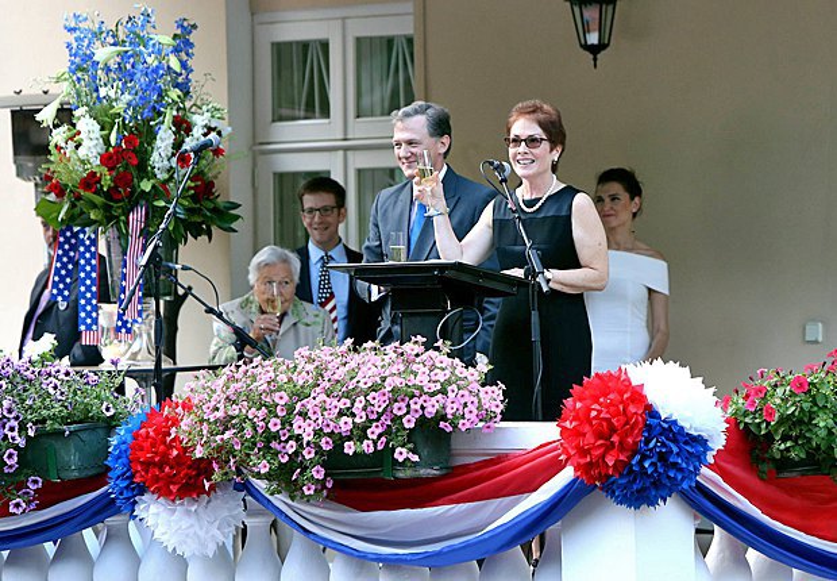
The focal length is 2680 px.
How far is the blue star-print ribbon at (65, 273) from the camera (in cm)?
1141.1
